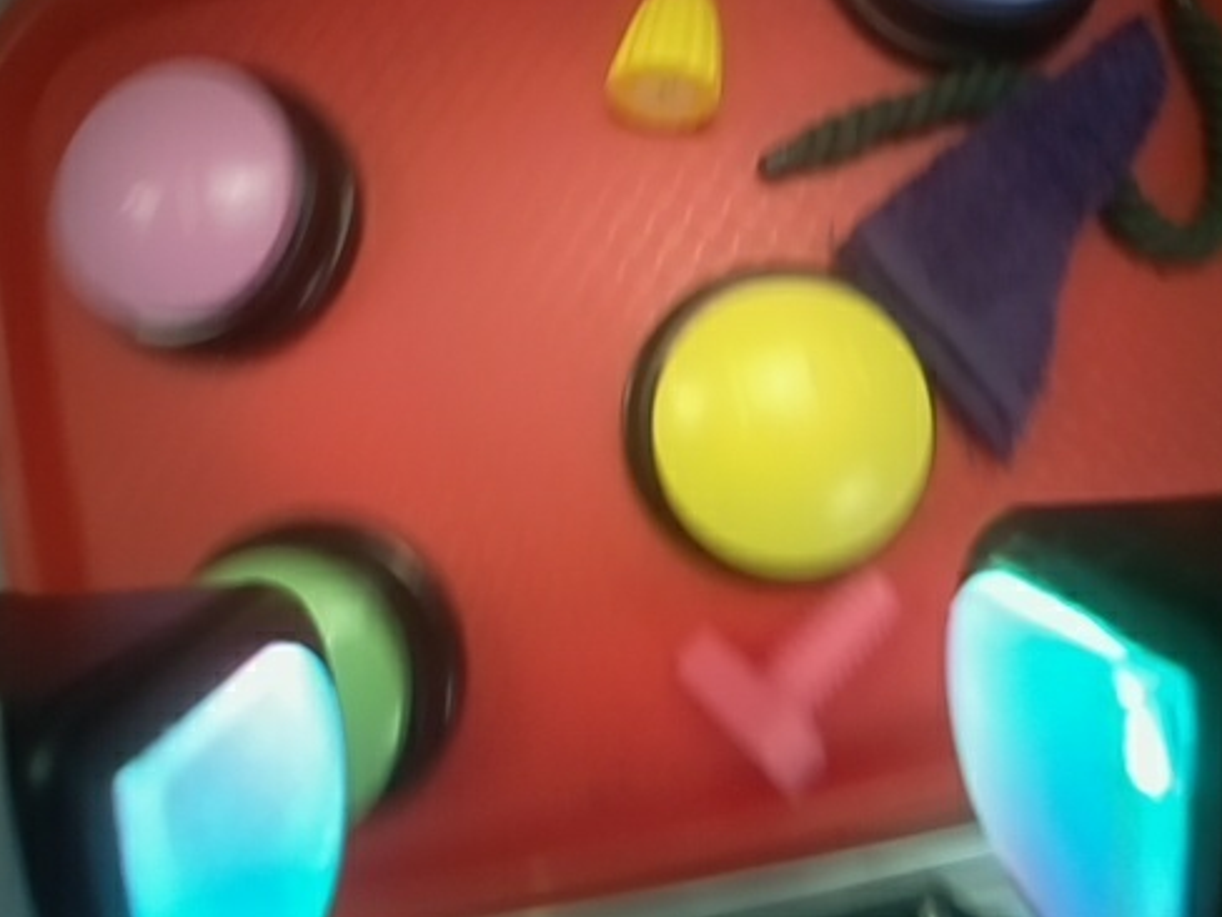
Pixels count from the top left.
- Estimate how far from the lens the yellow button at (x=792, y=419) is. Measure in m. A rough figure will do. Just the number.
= 0.21
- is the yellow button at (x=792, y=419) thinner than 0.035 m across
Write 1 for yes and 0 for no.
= 0
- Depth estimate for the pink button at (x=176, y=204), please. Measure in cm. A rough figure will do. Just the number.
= 22
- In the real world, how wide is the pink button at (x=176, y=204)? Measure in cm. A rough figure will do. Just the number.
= 8
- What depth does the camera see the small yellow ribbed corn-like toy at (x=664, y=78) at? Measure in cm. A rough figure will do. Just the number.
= 23
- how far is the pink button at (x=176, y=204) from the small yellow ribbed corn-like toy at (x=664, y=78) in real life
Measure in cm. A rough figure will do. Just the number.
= 14
